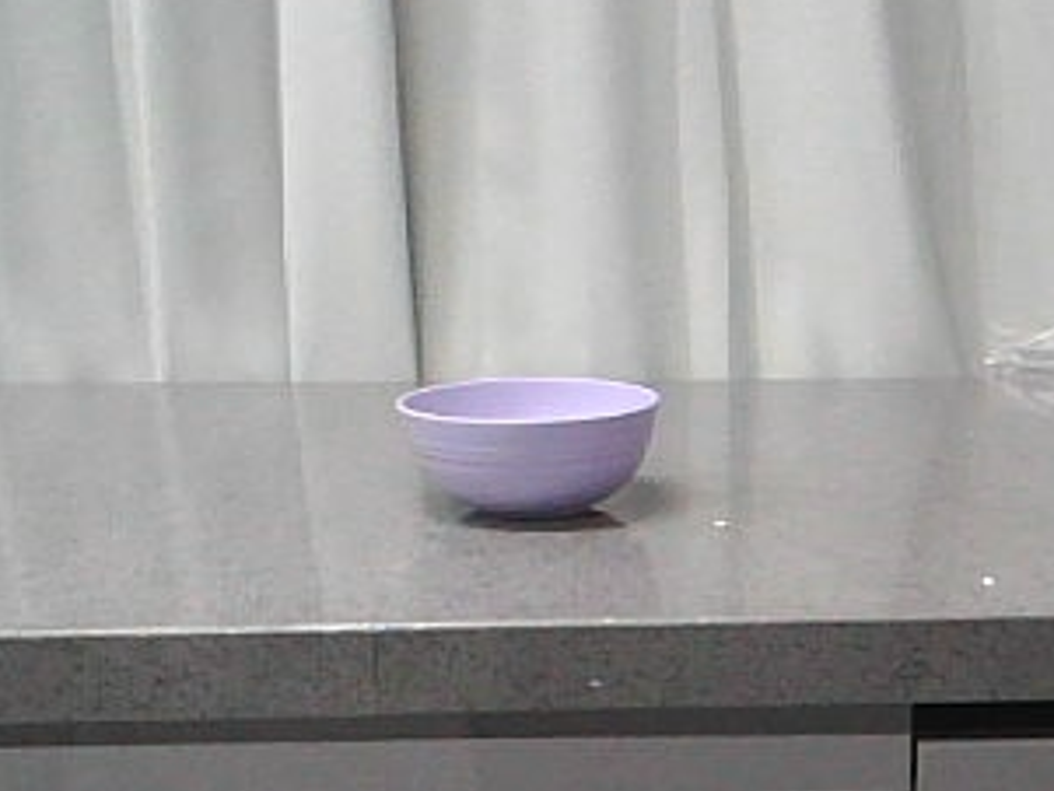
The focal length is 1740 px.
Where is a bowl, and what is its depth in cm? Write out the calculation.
Position in the image: (512, 442)
Edges: (414, 448), (646, 448)
Apparent size = 646 − 414 = 232 px
True size ≈ 11.4 cm
Distance = focal length × true size ÷ apparent size = 1740 × 11.4 ÷ 232 = 85.5 cm
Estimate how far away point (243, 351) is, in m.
1.309
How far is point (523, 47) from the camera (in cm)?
127.2
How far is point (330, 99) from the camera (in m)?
1.248
